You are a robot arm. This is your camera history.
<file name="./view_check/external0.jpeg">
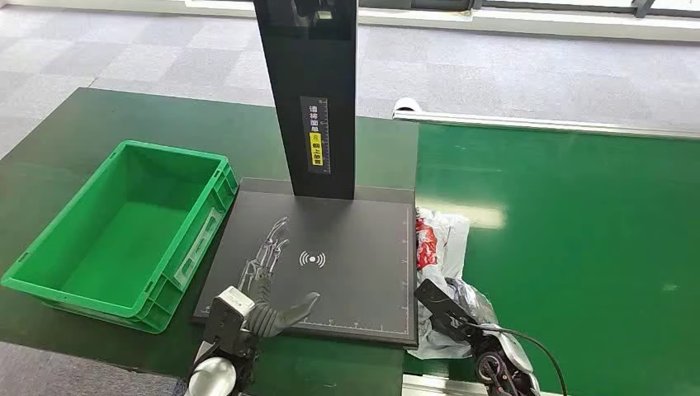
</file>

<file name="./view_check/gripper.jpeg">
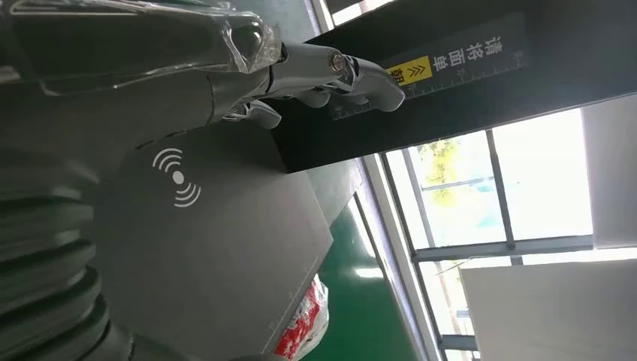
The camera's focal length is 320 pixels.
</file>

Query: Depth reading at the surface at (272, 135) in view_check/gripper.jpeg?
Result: 34.7 cm
